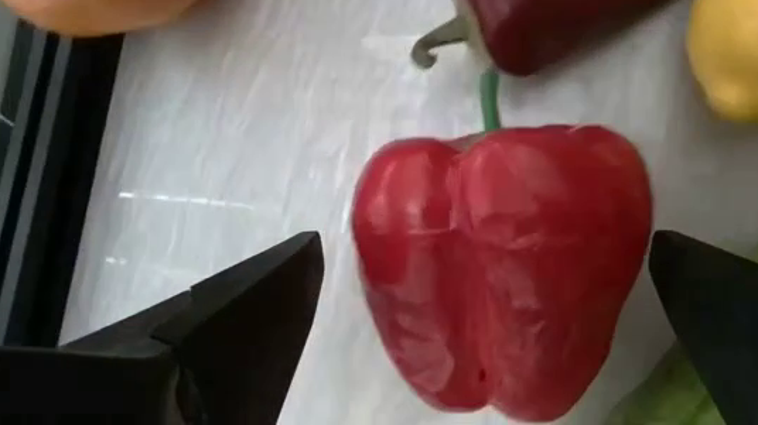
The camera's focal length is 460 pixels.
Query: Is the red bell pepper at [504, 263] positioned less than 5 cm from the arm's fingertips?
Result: Yes.
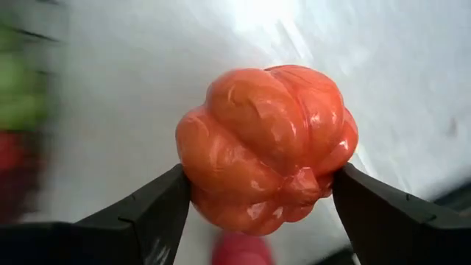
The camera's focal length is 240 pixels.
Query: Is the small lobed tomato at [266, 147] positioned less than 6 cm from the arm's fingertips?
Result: Yes.
